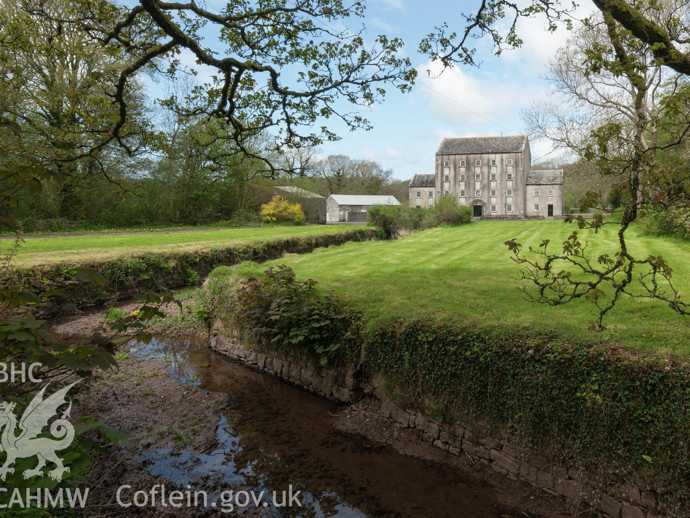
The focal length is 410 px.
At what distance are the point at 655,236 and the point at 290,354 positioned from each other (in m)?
15.0

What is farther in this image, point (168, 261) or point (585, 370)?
point (168, 261)

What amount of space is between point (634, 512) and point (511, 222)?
34.8 m

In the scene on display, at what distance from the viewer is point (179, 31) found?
6.09m

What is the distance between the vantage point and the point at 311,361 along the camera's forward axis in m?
7.96

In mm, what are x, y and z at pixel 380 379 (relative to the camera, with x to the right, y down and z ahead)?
(588, 1968, 6661)

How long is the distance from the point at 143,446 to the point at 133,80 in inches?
922

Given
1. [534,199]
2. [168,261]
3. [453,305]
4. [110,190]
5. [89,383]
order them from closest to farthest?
[89,383] → [453,305] → [168,261] → [110,190] → [534,199]

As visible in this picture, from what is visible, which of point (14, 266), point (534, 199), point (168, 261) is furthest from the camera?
point (534, 199)

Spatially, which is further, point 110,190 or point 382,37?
point 110,190

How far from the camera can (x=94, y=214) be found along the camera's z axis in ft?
92.0

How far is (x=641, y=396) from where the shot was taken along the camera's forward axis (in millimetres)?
4300

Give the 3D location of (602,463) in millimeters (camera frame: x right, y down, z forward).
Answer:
(2815, 2224, 4366)

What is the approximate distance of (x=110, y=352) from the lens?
2882mm

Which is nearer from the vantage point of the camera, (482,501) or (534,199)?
(482,501)

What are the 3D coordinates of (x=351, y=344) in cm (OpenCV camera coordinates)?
(13, 150, 718)

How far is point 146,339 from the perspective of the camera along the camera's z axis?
3.02 metres

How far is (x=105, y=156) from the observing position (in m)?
25.3

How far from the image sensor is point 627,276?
16.0 ft

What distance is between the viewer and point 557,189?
51147 millimetres

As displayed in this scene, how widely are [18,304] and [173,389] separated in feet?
19.2

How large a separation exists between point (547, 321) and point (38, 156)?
20.3 feet

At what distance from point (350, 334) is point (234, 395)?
2704 millimetres
